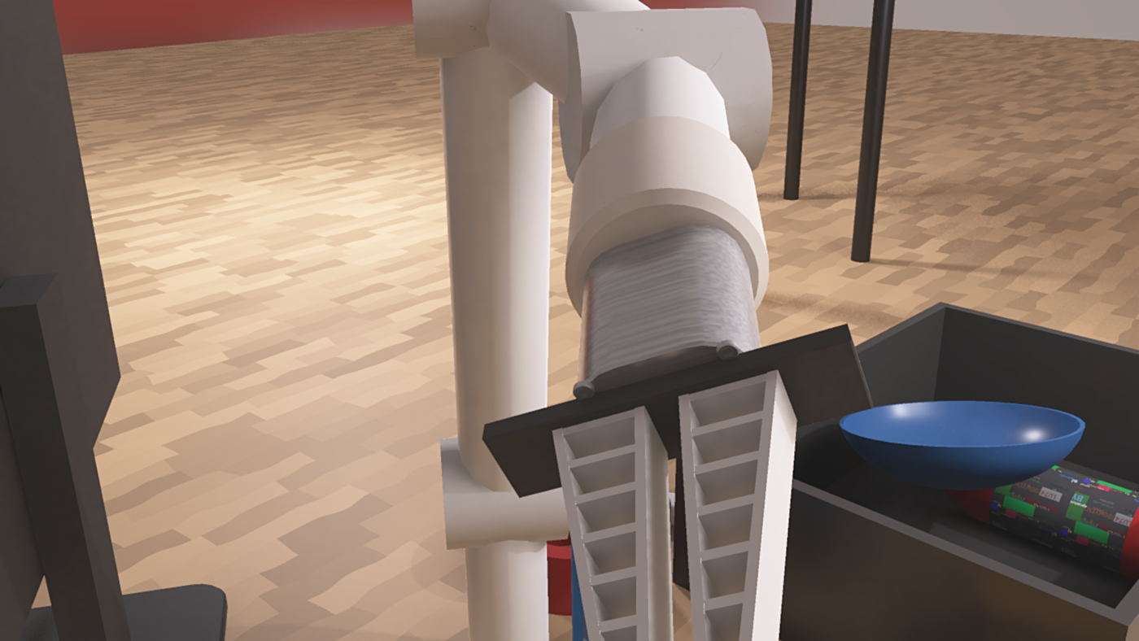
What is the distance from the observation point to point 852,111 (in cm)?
276.6

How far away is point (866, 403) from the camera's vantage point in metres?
0.223

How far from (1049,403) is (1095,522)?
0.198 meters

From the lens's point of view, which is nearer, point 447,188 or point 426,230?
point 447,188

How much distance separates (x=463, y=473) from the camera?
52.7cm

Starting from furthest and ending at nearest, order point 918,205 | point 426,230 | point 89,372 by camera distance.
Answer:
point 918,205 → point 426,230 → point 89,372

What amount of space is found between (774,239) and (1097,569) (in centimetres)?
91.1

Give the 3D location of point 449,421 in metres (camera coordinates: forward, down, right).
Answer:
(1.024, 0.102, -0.121)

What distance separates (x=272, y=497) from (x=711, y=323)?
29.06 inches

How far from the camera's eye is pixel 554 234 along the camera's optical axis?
166.2cm

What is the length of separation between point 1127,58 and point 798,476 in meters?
3.700

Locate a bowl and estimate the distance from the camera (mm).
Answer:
[962,431], 840 mm

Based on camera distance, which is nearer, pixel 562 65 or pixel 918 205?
pixel 562 65

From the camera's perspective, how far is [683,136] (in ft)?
0.929

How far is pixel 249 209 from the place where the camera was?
184.0 centimetres

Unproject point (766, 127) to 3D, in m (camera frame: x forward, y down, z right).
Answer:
(0.348, -0.066, 0.067)

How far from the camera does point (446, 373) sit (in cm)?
113.7

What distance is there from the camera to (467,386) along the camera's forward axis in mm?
493
